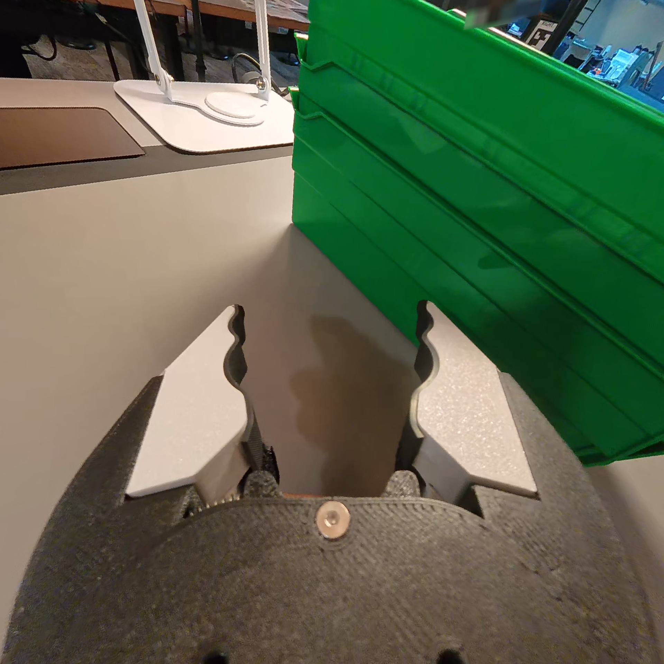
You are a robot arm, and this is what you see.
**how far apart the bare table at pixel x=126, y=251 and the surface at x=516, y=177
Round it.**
0.25 metres.

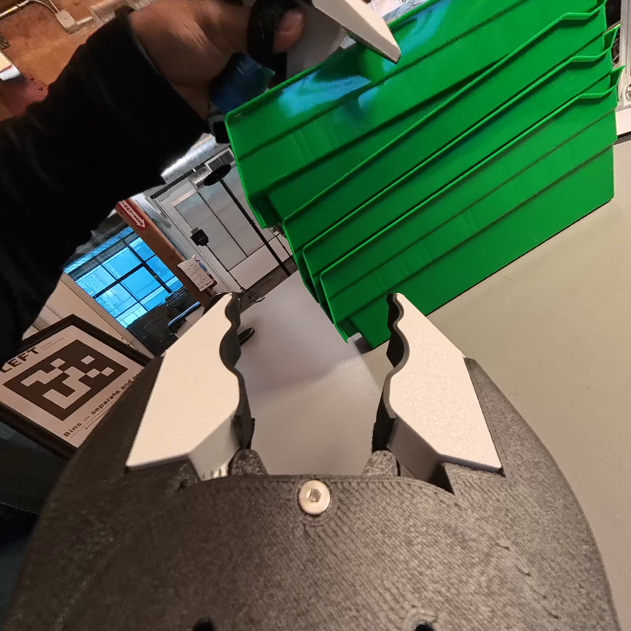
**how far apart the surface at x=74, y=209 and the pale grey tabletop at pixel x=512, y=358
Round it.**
0.42 metres.

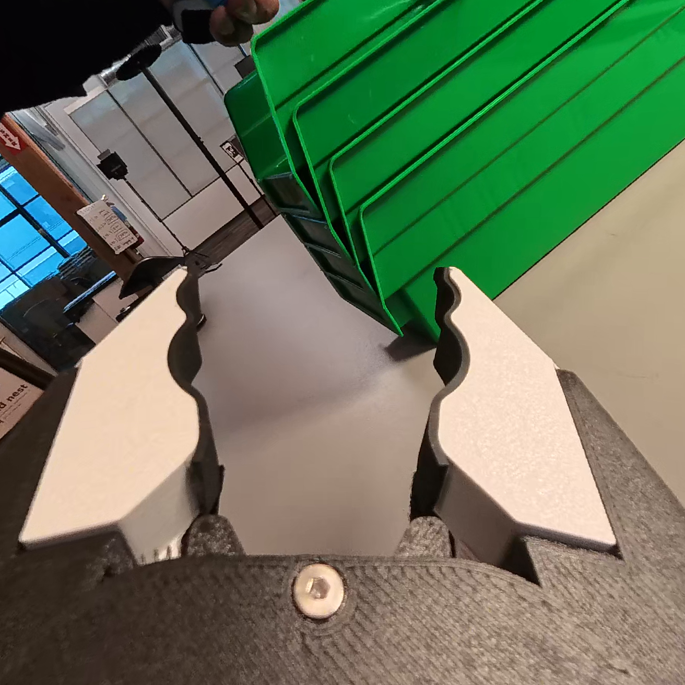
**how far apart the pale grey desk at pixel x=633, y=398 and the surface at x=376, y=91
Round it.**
0.17 metres.

